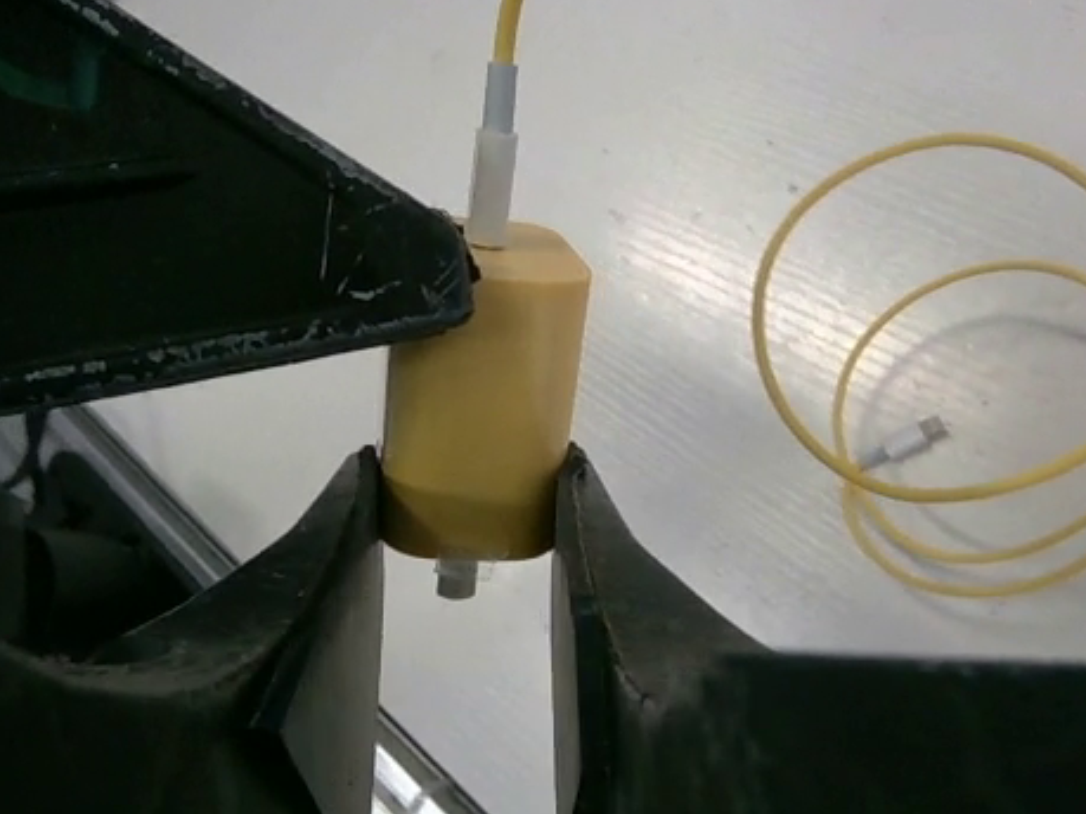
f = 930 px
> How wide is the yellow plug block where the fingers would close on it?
About 2.6 cm.
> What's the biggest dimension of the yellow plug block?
About 4.3 cm.
